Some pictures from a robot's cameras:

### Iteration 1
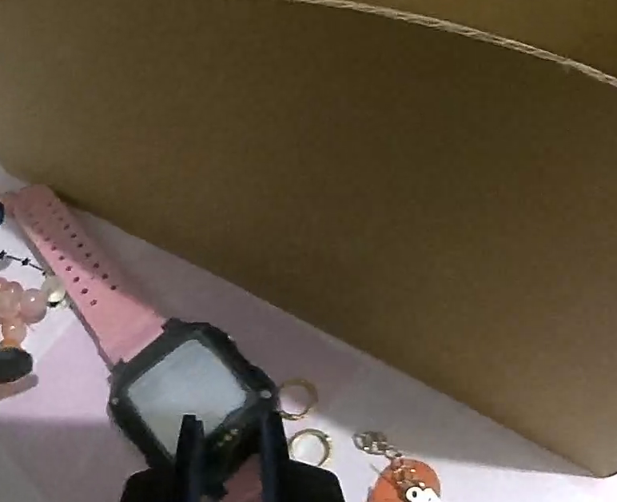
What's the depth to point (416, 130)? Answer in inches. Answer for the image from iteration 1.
3.2 in.
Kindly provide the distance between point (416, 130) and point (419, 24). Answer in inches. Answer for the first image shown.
0.8 in.

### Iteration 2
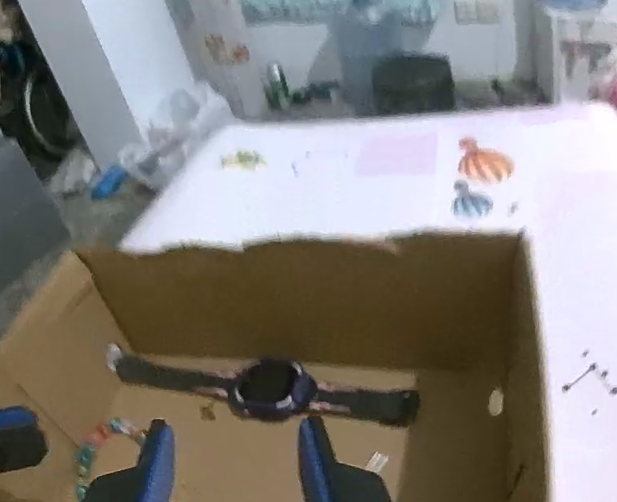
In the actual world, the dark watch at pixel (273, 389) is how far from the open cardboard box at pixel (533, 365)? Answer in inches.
6.9 in.
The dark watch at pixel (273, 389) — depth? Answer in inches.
12.3 in.
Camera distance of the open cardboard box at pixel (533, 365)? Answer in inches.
7.6 in.
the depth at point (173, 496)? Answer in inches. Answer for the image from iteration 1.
3.2 in.

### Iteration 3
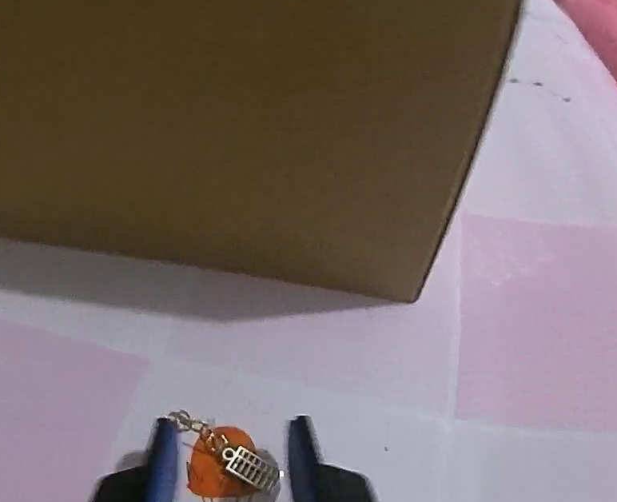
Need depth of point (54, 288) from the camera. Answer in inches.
6.5 in.
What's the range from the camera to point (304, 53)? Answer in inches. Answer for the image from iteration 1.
3.1 in.
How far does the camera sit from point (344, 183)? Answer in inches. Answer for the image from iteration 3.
5.3 in.
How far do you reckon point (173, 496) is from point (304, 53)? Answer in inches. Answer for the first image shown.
3.3 in.
